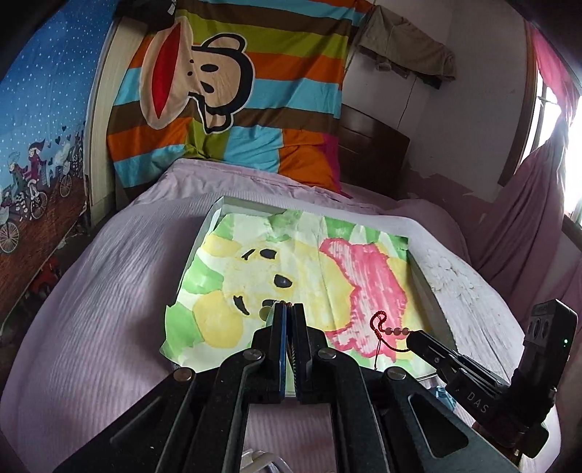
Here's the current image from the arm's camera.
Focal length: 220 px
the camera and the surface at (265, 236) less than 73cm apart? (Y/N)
Y

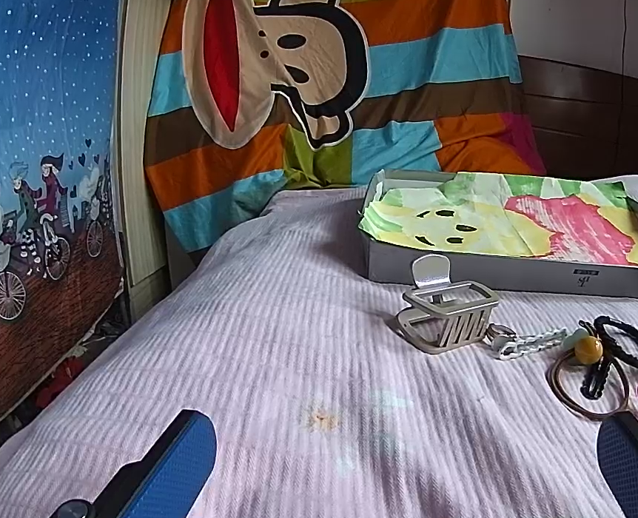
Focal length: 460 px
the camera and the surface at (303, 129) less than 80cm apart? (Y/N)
N

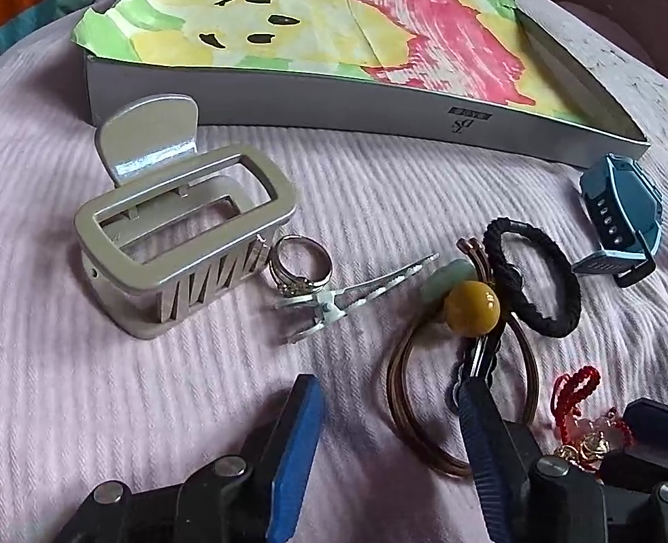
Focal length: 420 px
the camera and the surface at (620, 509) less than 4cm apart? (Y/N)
N

